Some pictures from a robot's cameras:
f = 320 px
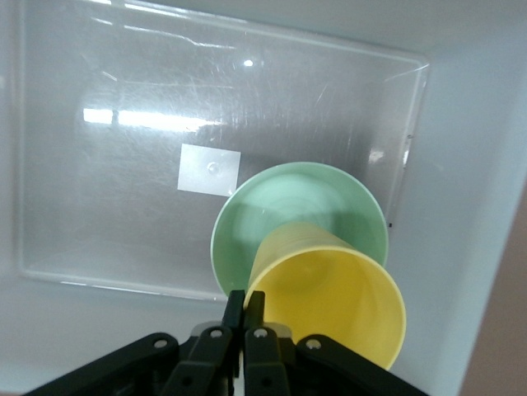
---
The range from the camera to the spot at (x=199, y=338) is 11.7 cm.
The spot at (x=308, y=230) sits 20.7 cm from the camera.
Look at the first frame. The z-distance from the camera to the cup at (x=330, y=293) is 21.6 cm.
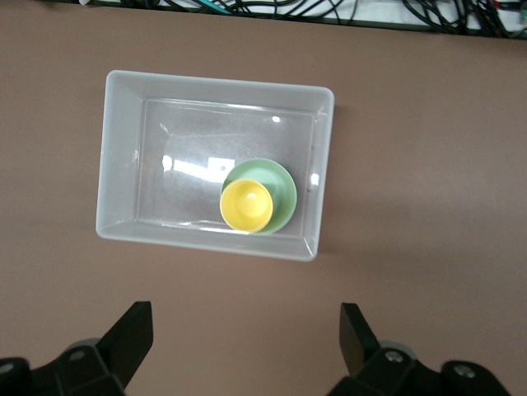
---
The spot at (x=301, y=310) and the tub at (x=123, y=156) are 38.8 cm apart.
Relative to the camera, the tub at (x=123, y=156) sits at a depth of 50.6 cm.
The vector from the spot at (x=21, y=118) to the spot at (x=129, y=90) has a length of 22.0 cm.
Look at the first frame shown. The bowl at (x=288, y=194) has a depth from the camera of 24.2 cm.
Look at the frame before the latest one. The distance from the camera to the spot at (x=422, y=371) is 20.7 cm.
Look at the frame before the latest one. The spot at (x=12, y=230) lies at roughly 24.0 cm from the camera.
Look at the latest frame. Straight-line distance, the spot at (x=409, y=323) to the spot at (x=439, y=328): 5.2 cm.
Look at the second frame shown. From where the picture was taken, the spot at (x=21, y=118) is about 55.2 cm away.
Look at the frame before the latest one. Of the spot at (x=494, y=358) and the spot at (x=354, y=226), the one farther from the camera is the spot at (x=494, y=358).
